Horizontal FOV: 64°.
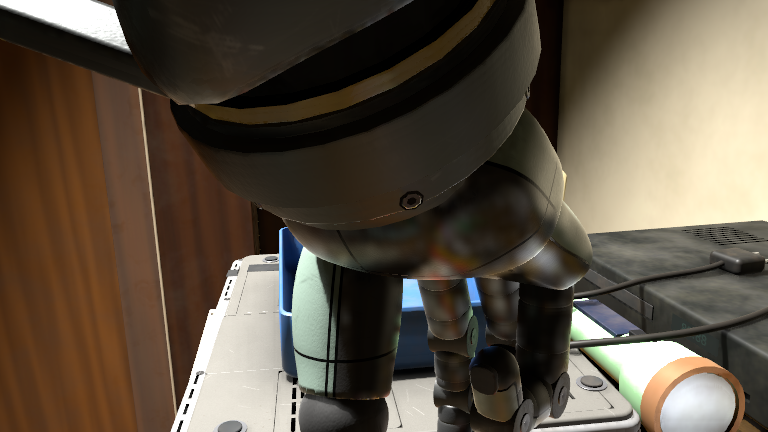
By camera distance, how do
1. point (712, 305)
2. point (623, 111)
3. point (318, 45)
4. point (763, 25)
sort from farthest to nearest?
point (623, 111) → point (763, 25) → point (712, 305) → point (318, 45)

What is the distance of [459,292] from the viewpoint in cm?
21.9

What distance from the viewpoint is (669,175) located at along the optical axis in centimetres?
108.0

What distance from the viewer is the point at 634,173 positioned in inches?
46.76

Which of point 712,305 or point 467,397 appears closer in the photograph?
point 467,397

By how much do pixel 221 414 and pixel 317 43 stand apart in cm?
31.9

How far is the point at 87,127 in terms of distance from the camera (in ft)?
3.840

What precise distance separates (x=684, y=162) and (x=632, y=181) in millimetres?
163

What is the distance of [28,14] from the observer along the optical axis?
10.7 centimetres

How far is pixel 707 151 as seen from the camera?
0.979 meters

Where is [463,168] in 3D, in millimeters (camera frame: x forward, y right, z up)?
(98, 13, 8)

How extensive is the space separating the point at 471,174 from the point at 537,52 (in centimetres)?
2.3

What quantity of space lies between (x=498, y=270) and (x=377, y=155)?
0.154 feet

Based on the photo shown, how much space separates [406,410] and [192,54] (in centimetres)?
31.3

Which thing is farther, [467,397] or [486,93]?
[467,397]

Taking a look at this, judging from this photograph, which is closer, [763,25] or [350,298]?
[350,298]

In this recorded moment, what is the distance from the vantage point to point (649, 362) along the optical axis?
15.10 inches

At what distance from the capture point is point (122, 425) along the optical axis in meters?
1.319

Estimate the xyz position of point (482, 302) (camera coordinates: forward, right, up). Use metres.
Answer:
(0.222, 0.036, -0.031)

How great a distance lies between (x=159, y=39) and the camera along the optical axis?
6.8 centimetres

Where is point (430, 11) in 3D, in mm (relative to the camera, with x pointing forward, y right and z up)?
(85, 6, 28)

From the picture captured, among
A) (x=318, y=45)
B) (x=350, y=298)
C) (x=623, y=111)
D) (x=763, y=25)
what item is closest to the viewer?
(x=318, y=45)

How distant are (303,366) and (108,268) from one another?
3.979 ft
